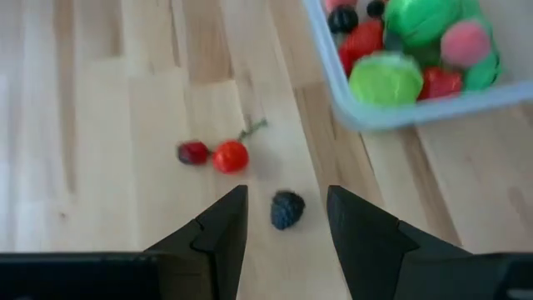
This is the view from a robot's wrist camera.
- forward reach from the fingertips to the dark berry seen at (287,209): 0.056 m
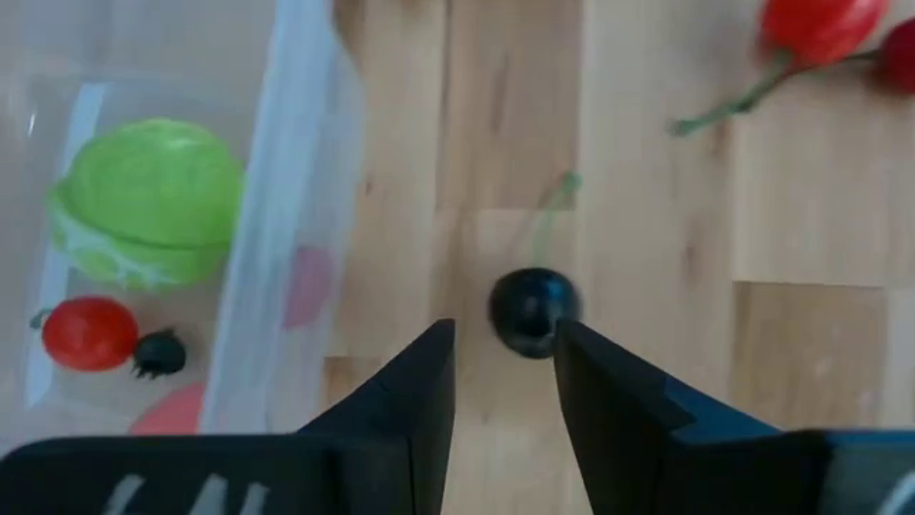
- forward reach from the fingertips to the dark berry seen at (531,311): 0.015 m
